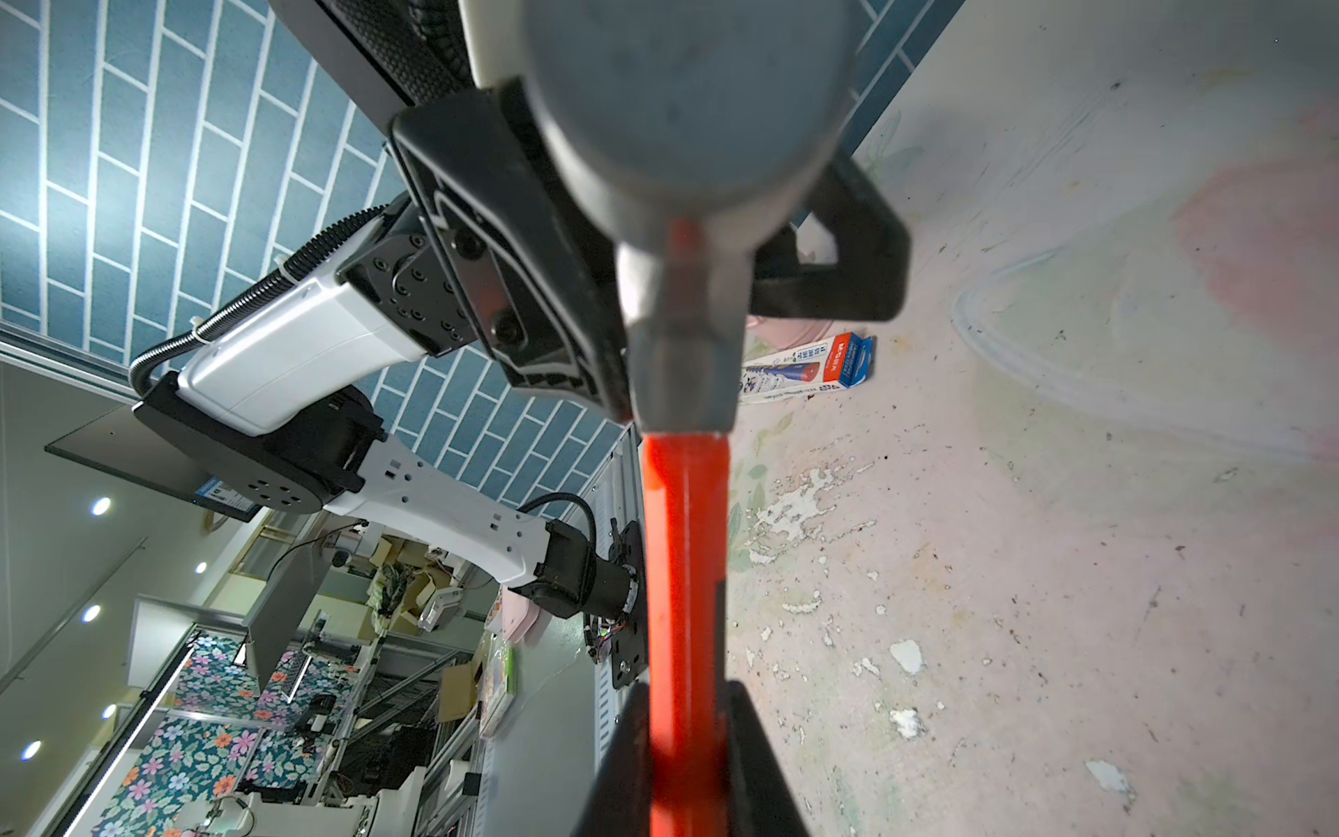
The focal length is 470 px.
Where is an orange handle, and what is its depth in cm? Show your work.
Position in the image: (694, 739)
Opposite edges: (648, 635), (723, 635)
Size in pixels = 723 − 648 = 75 px
True size ≈ 1.1 cm
Distance = focal length × true size ÷ size in pixels = 470 × 1.1 ÷ 75 = 6.9 cm
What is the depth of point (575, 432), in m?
0.823
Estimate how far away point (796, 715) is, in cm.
34.6
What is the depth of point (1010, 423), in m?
0.298
